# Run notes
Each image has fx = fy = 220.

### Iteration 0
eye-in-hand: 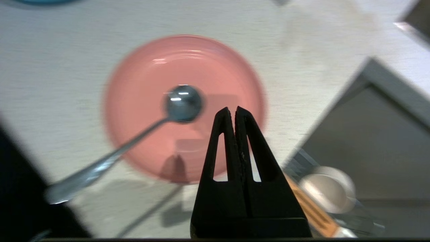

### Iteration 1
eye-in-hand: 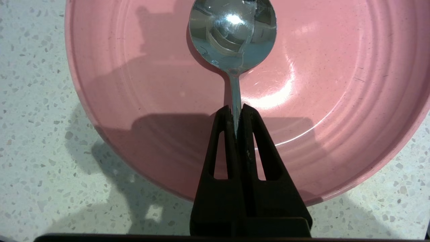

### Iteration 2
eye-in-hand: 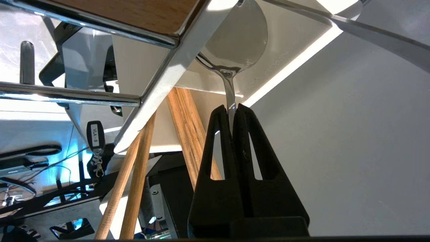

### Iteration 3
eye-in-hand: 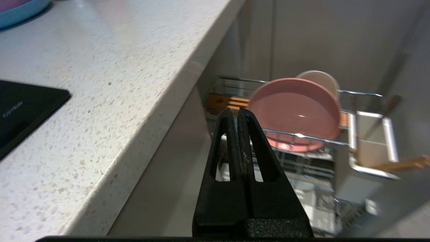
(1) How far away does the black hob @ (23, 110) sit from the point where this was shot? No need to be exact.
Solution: 207 mm
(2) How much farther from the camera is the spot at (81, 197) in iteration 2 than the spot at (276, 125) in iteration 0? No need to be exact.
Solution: 59 mm
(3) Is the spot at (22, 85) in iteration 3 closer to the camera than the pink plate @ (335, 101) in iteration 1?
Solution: no
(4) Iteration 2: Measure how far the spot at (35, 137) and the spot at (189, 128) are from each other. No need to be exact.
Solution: 1272 mm
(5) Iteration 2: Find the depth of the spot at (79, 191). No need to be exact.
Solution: 358 mm
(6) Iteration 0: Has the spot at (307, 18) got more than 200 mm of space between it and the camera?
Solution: yes
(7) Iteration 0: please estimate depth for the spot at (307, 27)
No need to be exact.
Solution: 344 mm
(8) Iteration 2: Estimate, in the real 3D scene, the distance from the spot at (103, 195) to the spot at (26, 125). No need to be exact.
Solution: 953 mm
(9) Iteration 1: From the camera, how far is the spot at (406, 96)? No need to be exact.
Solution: 115 mm
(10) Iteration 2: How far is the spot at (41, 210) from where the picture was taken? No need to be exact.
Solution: 326 mm
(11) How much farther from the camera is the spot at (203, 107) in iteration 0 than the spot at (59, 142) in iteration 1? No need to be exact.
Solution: 146 mm
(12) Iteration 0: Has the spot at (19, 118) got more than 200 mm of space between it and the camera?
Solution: yes
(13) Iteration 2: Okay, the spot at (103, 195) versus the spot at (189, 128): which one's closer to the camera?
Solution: the spot at (189, 128)
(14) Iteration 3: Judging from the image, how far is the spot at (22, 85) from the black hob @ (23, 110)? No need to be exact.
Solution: 53 mm
